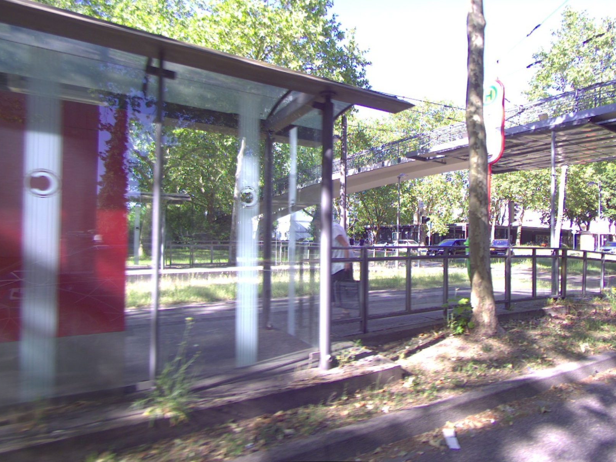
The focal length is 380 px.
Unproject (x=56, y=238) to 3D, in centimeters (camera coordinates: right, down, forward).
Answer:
(-163, 5, 258)

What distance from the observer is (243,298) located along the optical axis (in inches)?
336

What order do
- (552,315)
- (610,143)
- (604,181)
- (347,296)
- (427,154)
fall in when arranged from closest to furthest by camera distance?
1. (347,296)
2. (552,315)
3. (610,143)
4. (427,154)
5. (604,181)

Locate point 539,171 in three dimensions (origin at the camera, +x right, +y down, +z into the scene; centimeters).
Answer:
(3015, -751, 4762)

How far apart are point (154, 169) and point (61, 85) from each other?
2.31ft

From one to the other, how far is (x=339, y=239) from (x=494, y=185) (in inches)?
2040

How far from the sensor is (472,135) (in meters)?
4.91

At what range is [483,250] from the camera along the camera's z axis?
474 cm

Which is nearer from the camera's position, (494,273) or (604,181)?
(494,273)

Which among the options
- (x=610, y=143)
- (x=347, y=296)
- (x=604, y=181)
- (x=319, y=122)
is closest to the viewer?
(x=319, y=122)

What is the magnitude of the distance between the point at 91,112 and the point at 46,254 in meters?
0.96

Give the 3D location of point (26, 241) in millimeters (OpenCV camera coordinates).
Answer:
(-1739, 65, 2468)

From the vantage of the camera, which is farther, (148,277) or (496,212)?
(496,212)

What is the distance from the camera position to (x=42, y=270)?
249 centimetres

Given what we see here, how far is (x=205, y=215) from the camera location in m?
38.7

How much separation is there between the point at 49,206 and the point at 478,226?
4446 millimetres

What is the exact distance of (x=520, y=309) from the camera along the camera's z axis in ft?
18.9

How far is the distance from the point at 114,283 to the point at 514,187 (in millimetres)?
50562

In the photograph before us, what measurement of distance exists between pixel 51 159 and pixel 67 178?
0.48 ft

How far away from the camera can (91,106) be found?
269 cm

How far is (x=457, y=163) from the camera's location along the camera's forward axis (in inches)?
759

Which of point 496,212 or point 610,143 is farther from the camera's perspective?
point 496,212

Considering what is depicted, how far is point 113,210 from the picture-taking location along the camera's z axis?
2739 mm
